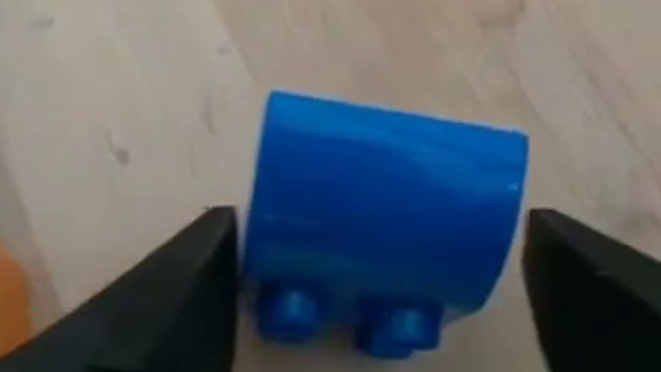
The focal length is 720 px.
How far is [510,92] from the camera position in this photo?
14.2cm

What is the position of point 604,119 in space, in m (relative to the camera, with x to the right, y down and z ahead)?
(0.054, -0.013, 0.143)

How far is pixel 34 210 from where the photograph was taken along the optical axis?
123 mm

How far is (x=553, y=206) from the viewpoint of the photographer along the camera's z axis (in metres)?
0.136

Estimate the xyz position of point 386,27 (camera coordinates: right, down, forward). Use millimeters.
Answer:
(11, -32, 143)

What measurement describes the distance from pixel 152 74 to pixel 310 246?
0.060m

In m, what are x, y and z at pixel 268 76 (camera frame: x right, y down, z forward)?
(-0.012, -0.021, 0.136)

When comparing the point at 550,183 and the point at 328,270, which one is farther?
the point at 550,183

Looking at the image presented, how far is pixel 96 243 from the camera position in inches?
4.84

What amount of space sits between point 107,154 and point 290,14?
0.146 ft

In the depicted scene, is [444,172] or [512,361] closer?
[444,172]

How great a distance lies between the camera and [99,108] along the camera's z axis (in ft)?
0.427

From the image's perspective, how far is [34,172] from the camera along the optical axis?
0.410 feet

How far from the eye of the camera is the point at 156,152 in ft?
0.424

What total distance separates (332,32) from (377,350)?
0.065 metres

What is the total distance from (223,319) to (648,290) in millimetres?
50

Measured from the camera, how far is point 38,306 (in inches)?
4.68

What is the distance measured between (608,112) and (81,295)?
0.343 ft

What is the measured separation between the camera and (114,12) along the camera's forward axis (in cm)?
13.6
